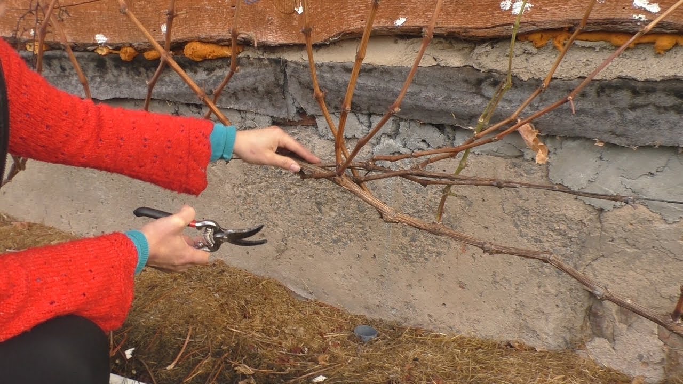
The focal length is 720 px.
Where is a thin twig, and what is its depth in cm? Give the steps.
Pixel: (181, 350)
Opposite edges: (171, 369), (191, 326)
Span in pixels = √((191 − 171)² + (369 − 326)²) = 47 px
Real span ≈ 8.8 cm
Distance = focal length × real span ÷ span in pixels = 720 × 8.8 ÷ 47 = 134.8 cm
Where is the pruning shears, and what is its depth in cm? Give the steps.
Pixel: (209, 231)
Opposite edges: (133, 212), (263, 243)
Span in pixels = √((263 − 133)² + (243 − 212)²) = 134 px
Real span ≈ 19.9 cm
Distance = focal length × real span ÷ span in pixels = 720 × 19.9 ÷ 134 = 106.9 cm
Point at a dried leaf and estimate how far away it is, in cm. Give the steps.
Pixel: (534, 142)
Opposite edges: (524, 124), (546, 162)
Span in pixels = √((546 − 524)² + (162 − 124)²) = 44 px
Real span ≈ 6.5 cm
Distance = focal length × real span ÷ span in pixels = 720 × 6.5 ÷ 44 = 106.4 cm
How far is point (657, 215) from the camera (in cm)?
106.6
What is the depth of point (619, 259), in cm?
111.8
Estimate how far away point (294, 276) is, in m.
1.45
